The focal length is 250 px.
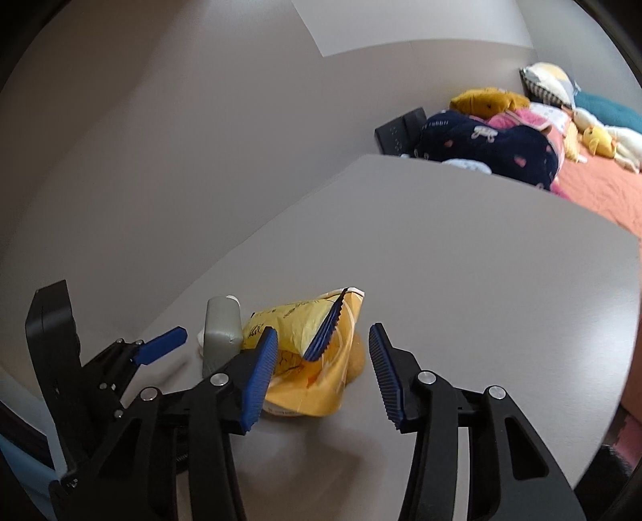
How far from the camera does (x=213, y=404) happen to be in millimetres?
62

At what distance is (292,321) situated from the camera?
0.474 ft

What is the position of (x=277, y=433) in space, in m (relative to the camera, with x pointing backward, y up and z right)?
(-0.158, -0.126, -0.035)

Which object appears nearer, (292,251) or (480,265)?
(480,265)

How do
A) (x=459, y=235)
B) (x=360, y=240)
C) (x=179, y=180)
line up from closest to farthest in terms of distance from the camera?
1. (x=459, y=235)
2. (x=360, y=240)
3. (x=179, y=180)

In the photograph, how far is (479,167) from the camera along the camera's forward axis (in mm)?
315

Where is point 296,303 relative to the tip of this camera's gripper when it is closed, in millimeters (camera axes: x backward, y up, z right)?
(-27, 15, -18)

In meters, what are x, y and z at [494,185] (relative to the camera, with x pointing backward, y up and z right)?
(-0.240, 0.107, 0.214)

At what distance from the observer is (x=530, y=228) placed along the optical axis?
0.586 feet

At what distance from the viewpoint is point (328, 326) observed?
13.3cm

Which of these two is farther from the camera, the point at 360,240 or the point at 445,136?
the point at 445,136

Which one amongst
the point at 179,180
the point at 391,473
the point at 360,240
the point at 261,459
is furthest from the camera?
the point at 179,180

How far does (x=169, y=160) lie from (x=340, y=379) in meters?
0.356

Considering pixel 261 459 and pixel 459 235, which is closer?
pixel 261 459

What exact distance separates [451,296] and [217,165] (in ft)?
1.156

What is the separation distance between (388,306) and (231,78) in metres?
0.380

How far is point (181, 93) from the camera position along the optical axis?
0.791ft

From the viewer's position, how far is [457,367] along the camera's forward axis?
14.0 cm

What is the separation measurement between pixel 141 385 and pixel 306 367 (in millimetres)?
314

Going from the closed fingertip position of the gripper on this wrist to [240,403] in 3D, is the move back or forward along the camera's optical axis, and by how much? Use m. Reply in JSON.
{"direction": "back", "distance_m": 0.063}

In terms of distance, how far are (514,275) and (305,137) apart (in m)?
0.371

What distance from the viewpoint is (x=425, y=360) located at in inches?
6.11

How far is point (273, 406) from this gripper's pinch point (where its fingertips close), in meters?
0.061

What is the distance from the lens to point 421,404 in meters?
0.067

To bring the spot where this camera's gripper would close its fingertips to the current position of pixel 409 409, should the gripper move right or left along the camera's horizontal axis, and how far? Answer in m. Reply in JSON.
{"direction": "right", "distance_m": 0.025}

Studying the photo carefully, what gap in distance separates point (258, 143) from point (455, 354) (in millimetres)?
379

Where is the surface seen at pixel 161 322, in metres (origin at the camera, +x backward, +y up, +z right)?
(-0.347, -0.087, -0.275)
